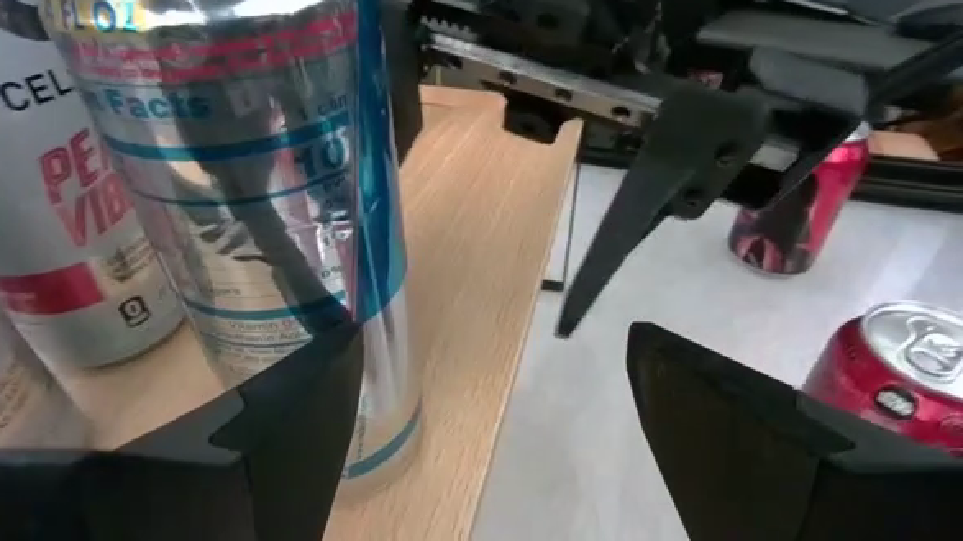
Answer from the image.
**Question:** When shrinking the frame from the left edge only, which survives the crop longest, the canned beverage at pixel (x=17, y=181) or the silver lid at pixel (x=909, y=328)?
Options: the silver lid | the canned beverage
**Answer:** the silver lid

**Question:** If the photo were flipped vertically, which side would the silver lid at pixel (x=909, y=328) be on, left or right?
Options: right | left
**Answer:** right

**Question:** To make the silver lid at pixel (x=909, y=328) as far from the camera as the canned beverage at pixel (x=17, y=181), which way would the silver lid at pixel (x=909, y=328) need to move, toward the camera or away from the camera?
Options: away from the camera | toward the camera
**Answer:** toward the camera

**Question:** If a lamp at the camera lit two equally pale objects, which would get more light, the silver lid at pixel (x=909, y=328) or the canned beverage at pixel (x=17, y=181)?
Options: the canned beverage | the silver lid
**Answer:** the canned beverage

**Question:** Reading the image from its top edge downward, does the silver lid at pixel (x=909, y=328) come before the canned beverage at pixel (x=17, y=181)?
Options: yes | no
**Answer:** no

